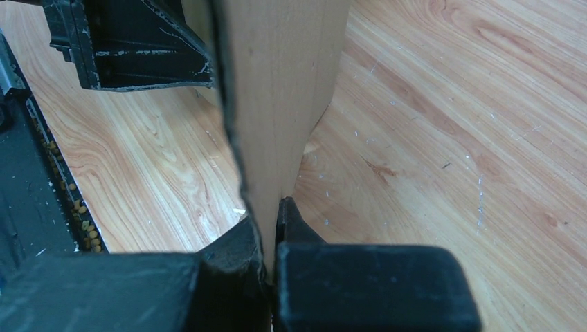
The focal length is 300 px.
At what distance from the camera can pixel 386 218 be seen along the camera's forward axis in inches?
8.29

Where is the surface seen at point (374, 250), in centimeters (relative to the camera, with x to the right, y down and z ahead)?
(1.0, 1.0, 3.4)

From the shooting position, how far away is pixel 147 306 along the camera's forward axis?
0.030 metres

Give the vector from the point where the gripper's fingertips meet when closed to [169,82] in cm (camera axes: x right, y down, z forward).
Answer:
(-7.2, -7.1, 4.2)

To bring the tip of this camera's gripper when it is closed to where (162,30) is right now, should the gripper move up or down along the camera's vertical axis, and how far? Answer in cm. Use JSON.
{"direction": "up", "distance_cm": 9.5}

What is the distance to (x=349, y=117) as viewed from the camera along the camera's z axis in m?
0.243

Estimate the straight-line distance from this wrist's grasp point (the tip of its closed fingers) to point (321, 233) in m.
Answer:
0.077

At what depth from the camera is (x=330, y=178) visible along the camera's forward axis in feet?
0.744

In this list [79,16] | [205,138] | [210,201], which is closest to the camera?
[79,16]

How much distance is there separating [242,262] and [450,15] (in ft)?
0.976

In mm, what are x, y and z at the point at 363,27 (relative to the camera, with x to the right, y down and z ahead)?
(67, -127, 274)

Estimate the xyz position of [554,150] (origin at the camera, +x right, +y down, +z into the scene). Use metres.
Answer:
(0.189, -0.010, 0.211)

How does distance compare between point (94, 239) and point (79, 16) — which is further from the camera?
point (94, 239)

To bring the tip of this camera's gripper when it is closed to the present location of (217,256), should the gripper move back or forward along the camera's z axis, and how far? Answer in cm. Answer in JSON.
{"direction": "back", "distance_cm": 7.7}

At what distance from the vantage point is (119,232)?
9.27 inches

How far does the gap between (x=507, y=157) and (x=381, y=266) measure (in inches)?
9.22

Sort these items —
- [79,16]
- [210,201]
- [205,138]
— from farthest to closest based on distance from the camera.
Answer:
1. [205,138]
2. [210,201]
3. [79,16]

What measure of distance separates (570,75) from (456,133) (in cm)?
10.1

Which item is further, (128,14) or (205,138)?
(205,138)

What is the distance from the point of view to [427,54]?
0.833ft

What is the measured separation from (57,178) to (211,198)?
0.153 metres

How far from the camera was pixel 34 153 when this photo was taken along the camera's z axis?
276 millimetres

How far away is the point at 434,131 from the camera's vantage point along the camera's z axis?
228 mm

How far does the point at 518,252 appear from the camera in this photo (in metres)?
0.191

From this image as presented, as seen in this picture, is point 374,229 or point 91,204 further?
point 91,204

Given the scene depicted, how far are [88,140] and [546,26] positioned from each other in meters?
0.414

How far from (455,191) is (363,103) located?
0.098 metres
